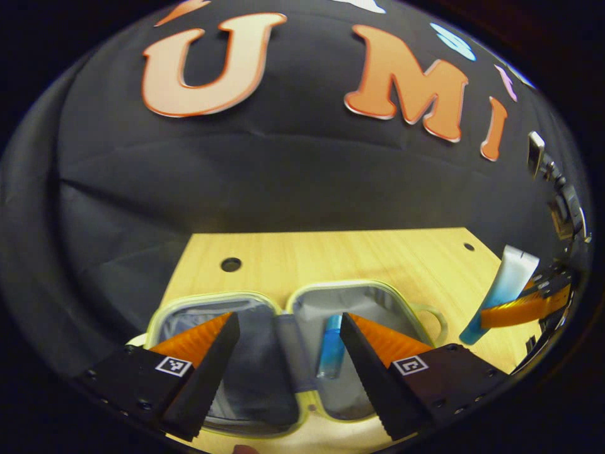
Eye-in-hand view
In terms of depth, which comes first from the camera: the point at [123, 272] or the point at [373, 315]? Answer: the point at [373, 315]
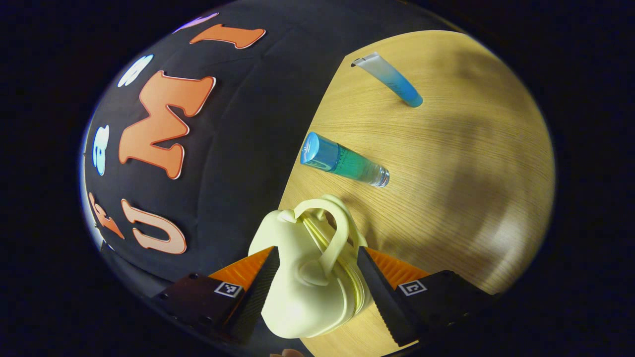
In terms of depth, which comes first from the camera: the point at [328, 71] or the point at [350, 134]? Answer: the point at [350, 134]
